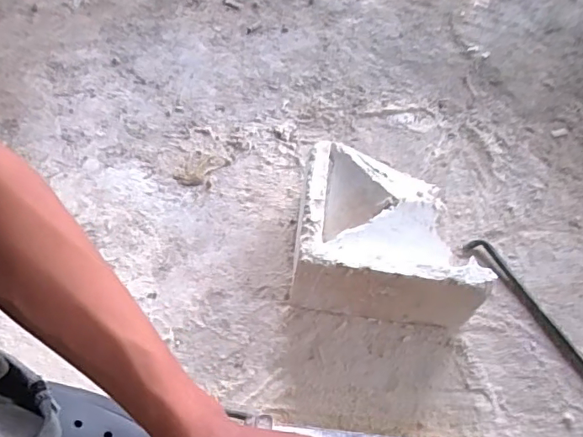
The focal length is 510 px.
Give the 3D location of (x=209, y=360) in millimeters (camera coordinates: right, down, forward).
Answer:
(-88, 152, 549)

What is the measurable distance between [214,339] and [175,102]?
1.230 feet

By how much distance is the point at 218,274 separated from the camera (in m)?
0.60

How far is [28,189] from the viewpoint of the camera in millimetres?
319

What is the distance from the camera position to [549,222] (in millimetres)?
685

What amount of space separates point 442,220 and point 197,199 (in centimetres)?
30.2

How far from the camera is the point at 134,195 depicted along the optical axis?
0.65m

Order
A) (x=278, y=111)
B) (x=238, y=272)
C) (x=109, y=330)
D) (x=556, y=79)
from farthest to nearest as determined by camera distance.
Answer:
(x=556, y=79)
(x=278, y=111)
(x=238, y=272)
(x=109, y=330)

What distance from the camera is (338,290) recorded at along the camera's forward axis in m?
0.54

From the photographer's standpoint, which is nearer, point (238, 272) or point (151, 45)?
point (238, 272)

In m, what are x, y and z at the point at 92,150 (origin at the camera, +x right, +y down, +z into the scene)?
(-0.270, -0.092, 0.694)

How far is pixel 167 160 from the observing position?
0.70m

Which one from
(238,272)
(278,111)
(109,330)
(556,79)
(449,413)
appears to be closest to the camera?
(109,330)

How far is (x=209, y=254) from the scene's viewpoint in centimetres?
61.3

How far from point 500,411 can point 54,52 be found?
79.1cm

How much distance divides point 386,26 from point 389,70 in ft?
0.34

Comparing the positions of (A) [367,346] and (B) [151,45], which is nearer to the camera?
(A) [367,346]

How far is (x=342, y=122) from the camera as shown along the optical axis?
77.5 cm

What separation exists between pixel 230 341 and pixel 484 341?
287mm

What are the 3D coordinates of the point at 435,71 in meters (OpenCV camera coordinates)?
(0.237, -0.242, 0.850)

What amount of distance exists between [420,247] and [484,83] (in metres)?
0.40

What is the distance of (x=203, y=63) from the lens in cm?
81.5

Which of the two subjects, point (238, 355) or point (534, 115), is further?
point (534, 115)
